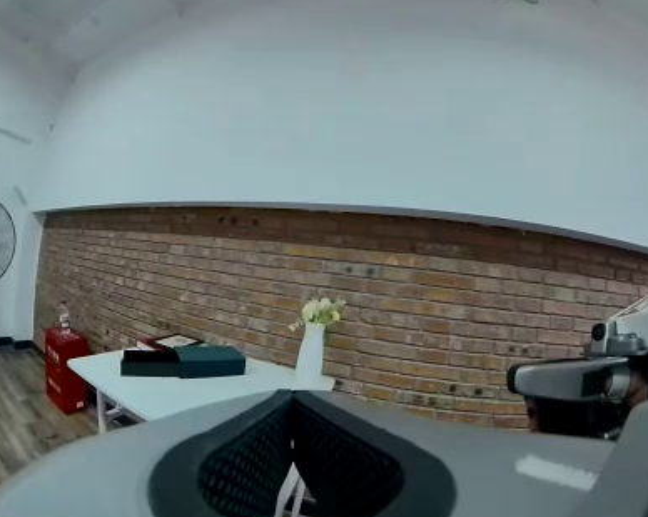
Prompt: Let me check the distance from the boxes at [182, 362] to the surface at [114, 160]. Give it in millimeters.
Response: about 1425 millimeters

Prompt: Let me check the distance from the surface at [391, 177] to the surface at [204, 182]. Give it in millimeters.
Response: about 801 millimeters

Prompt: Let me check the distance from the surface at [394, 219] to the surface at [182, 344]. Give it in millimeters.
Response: about 1014 millimeters

